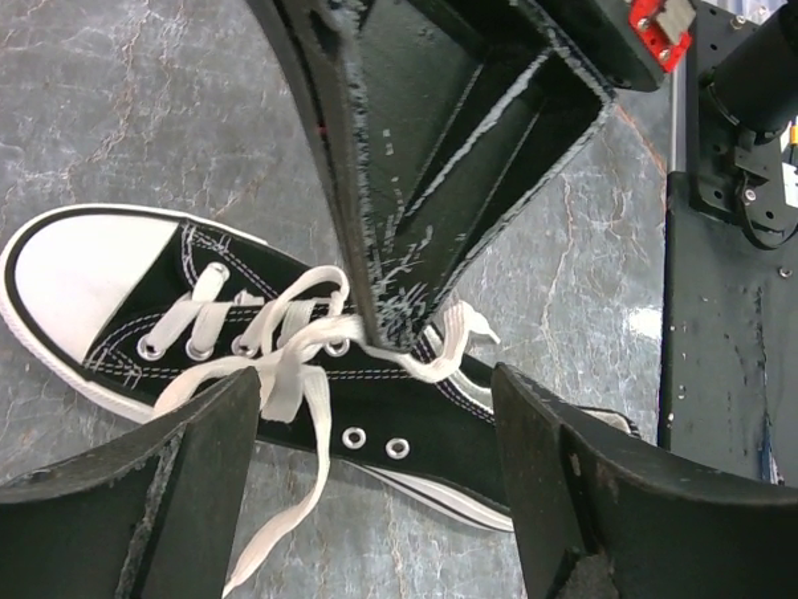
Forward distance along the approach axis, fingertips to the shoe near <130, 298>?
Roughly 0.046 meters.
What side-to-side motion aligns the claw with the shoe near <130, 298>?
0.091 meters left.
